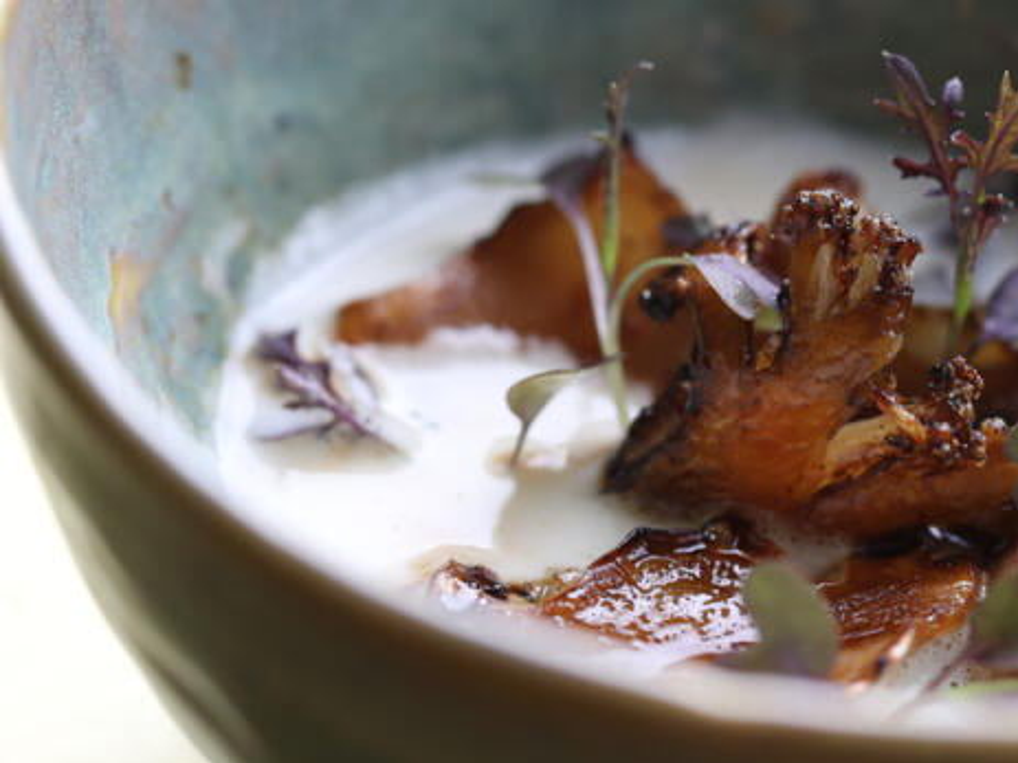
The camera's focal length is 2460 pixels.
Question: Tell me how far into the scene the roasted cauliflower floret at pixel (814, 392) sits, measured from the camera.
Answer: ~23.0 cm

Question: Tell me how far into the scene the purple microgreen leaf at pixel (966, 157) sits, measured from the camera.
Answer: ~24.5 cm

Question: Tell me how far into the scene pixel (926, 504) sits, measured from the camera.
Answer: ~23.3 cm

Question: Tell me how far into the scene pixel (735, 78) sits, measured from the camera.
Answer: ~31.7 cm

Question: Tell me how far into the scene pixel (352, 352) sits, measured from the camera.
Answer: ~26.3 cm

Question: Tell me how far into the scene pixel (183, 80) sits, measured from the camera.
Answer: ~27.0 cm

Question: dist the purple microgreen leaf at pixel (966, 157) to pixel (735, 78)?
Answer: ~7.8 cm

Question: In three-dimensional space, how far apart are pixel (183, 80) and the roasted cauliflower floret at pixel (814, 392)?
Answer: ~8.6 cm

